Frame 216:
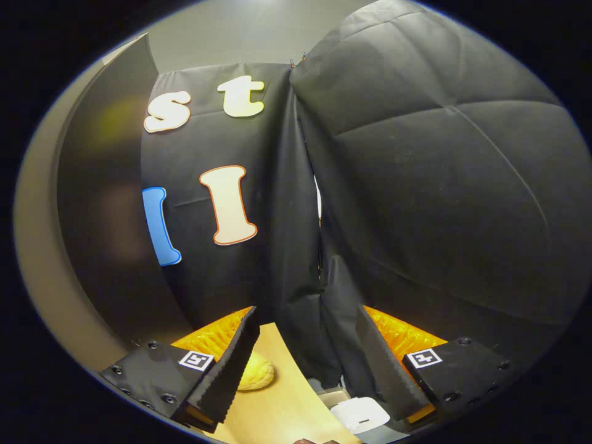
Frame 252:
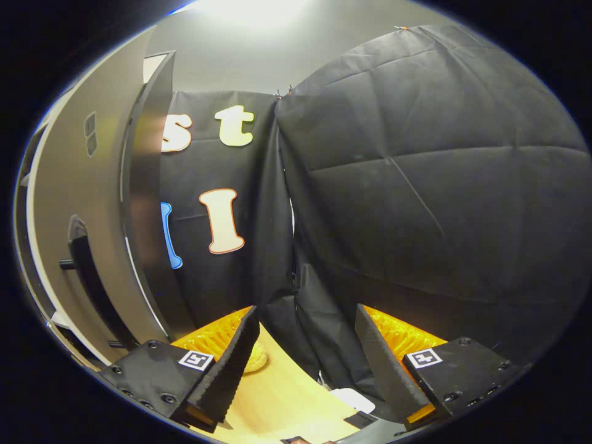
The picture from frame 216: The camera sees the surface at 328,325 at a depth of 72 centimeters.
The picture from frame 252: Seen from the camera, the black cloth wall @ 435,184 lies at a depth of 34 centimeters.
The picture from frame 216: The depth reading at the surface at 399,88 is 26 centimeters.
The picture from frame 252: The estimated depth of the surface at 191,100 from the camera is 71 centimeters.
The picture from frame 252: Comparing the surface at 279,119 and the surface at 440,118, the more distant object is the surface at 279,119.
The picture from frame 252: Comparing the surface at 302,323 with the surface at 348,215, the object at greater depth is the surface at 302,323.
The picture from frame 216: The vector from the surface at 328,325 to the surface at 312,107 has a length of 96 centimeters.
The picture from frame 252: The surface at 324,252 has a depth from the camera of 77 centimeters.
